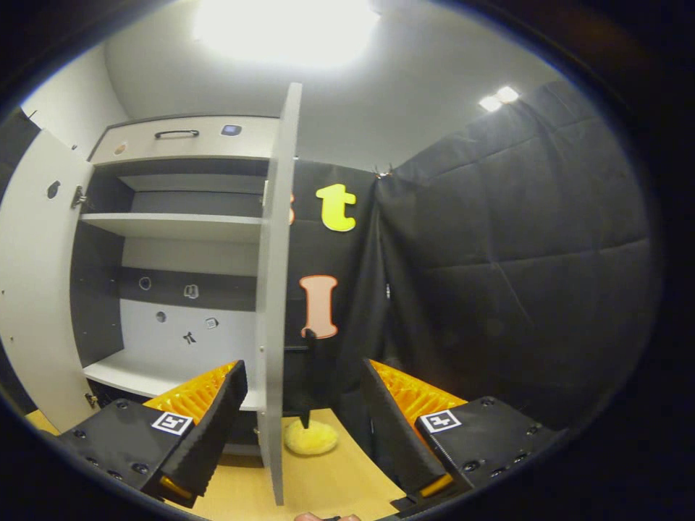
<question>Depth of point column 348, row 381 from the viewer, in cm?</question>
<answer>Approx. 89.4 cm.</answer>
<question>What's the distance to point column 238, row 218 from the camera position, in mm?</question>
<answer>Approx. 375 mm.</answer>
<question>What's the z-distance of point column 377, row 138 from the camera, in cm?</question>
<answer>Approx. 116.6 cm.</answer>
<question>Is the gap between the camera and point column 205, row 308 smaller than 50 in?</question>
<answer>Yes.</answer>
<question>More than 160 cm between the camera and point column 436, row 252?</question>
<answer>No.</answer>
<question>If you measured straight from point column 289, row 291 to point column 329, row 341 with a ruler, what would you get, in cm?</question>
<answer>Approx. 29.7 cm.</answer>
